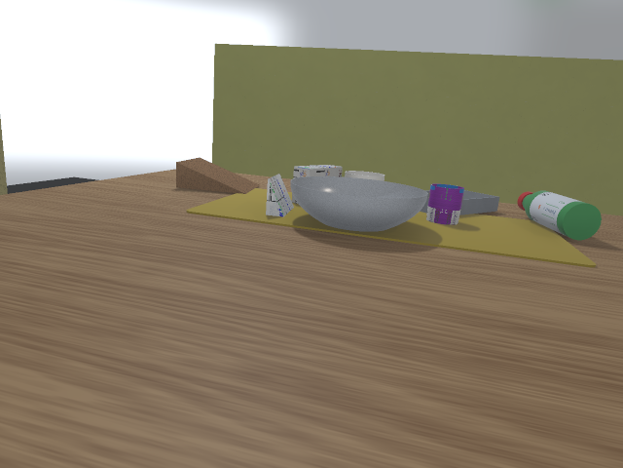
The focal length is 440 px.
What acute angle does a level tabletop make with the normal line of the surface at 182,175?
Around 0 degrees
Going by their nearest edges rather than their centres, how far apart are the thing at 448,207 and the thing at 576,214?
Around 0.112 meters
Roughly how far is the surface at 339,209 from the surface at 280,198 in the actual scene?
Around 0.123 meters
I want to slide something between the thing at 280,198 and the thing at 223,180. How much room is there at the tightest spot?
Around 0.095 meters
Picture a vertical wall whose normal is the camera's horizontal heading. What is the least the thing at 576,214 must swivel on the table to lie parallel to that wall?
Around 89 degrees
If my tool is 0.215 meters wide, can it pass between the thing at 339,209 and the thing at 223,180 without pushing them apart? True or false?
False
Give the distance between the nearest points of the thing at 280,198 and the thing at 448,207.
Around 0.185 meters
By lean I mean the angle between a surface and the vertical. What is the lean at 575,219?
Around 0 degrees
